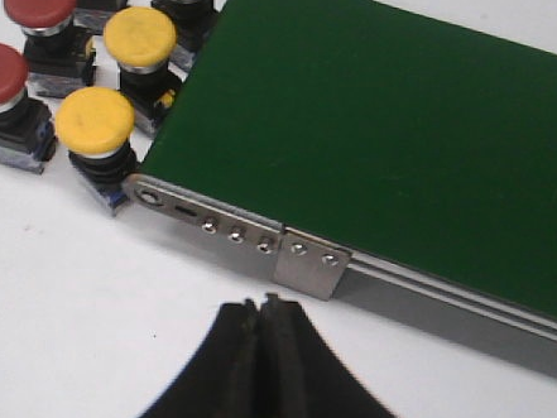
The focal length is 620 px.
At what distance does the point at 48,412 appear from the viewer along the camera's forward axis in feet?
1.026

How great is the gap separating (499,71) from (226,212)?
0.169m

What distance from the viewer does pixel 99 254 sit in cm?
35.0

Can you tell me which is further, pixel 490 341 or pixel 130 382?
pixel 490 341

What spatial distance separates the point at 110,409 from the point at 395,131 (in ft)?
0.663

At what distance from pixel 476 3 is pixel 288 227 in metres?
0.264

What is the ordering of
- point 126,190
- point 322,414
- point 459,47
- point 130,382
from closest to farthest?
point 322,414, point 126,190, point 130,382, point 459,47

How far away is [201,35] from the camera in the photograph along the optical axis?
0.378 metres

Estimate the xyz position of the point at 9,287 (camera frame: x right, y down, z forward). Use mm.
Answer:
(-146, 43, 337)

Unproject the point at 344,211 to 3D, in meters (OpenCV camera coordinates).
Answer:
(0.031, 0.001, 0.296)

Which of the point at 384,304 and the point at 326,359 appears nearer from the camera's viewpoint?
the point at 326,359

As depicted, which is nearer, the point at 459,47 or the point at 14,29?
the point at 459,47

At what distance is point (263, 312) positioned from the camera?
0.106 metres

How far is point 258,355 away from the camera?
0.095 metres

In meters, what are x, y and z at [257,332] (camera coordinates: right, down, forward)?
(-0.003, 0.019, 0.098)

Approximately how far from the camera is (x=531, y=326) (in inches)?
11.57

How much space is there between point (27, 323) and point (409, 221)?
0.206 meters

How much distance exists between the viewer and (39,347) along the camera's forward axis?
325 millimetres

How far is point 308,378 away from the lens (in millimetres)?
83

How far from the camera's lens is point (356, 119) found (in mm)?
319

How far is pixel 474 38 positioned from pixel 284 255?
16.1 cm

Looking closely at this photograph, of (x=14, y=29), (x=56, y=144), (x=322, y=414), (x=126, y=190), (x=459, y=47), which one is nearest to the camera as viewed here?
(x=322, y=414)

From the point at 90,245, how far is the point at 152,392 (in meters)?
0.090
